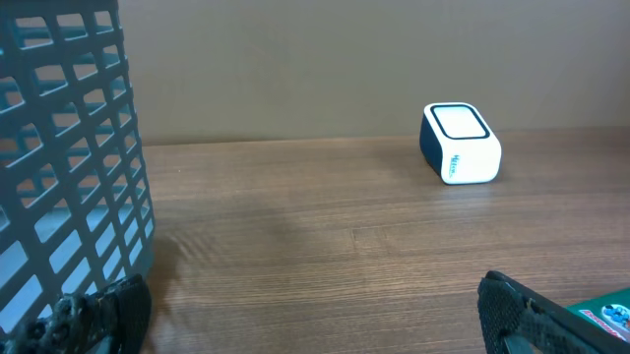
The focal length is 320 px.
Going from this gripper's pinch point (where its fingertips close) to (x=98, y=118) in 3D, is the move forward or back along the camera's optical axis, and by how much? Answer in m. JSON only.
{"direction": "forward", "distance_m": 0.132}

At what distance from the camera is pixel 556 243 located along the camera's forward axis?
0.358m

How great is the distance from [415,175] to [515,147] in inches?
9.02

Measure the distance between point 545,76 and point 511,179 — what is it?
269 mm

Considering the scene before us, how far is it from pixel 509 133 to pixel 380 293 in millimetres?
510

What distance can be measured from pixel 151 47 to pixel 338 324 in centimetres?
52.5

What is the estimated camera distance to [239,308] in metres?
0.290

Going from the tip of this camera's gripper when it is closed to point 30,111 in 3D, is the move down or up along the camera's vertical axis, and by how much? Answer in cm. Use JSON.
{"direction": "up", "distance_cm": 6.7}

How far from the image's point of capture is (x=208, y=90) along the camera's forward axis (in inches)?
22.68

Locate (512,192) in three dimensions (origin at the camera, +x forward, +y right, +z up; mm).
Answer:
(452, 278, -20)

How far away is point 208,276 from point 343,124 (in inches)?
15.68

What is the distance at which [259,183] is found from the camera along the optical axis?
0.483 metres

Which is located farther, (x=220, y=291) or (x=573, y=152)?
(x=573, y=152)

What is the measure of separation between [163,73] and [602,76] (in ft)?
2.689

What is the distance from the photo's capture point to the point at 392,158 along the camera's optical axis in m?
0.546

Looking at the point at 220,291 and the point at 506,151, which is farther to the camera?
the point at 506,151

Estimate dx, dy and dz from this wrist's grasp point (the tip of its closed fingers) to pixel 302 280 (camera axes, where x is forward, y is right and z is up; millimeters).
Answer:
(222, -13, -68)

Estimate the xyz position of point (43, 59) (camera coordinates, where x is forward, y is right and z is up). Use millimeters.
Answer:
(168, -145, 63)

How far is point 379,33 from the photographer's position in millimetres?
545

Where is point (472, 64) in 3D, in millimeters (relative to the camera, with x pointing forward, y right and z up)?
(581, 284, 208)

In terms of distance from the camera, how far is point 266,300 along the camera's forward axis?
0.297m

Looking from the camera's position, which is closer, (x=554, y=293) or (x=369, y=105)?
(x=554, y=293)

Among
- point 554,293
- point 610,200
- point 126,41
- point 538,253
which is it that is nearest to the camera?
point 554,293

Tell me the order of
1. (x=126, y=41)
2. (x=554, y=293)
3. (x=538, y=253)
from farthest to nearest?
1. (x=126, y=41)
2. (x=538, y=253)
3. (x=554, y=293)

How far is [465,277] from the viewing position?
0.317 m

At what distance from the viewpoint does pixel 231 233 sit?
382mm

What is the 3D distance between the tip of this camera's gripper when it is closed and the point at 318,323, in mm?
203
